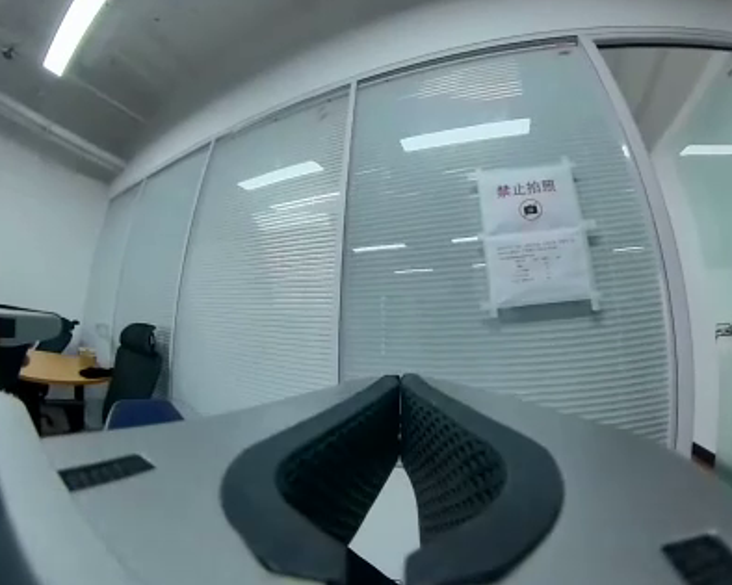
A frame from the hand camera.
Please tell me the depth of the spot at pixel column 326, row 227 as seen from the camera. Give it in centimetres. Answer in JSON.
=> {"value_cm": 108.9}
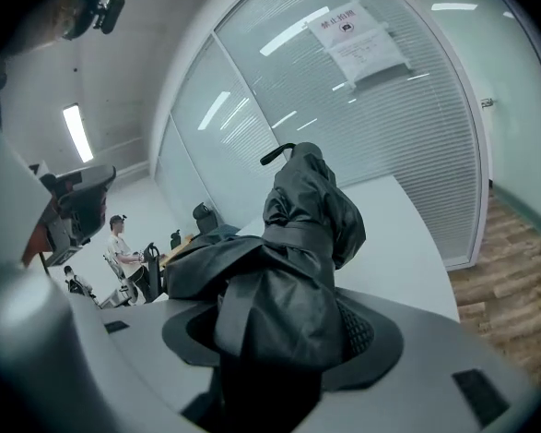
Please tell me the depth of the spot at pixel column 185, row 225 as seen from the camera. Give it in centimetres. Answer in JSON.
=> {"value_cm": 266.4}
